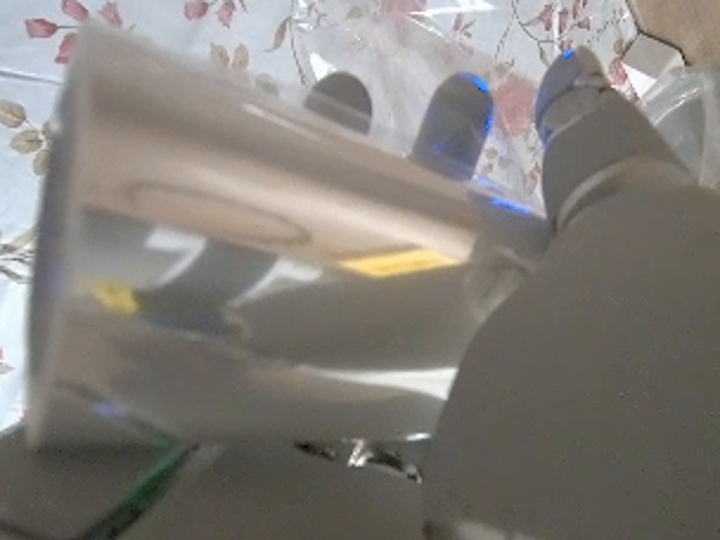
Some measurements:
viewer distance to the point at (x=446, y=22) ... 602 mm.
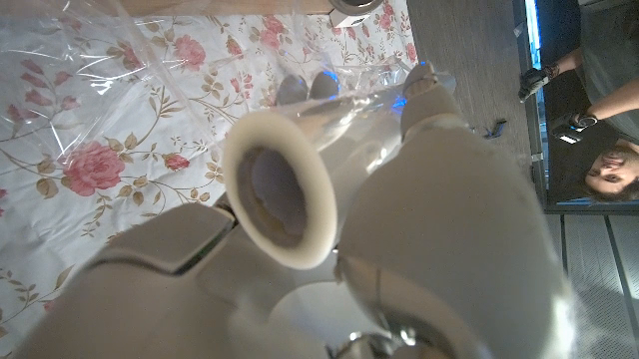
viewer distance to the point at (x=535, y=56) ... 1309 mm.
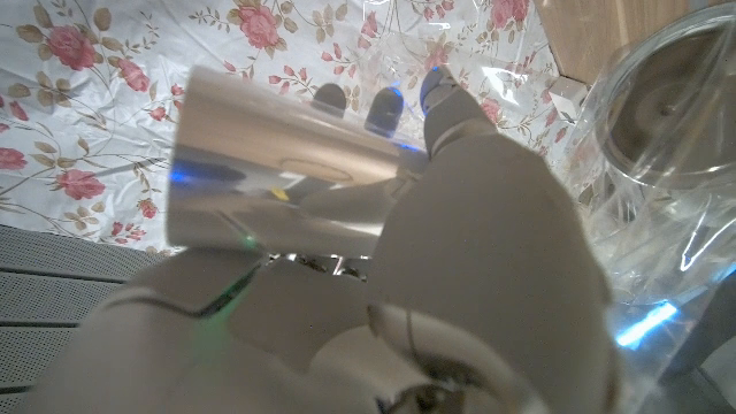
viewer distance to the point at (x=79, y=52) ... 346 mm.
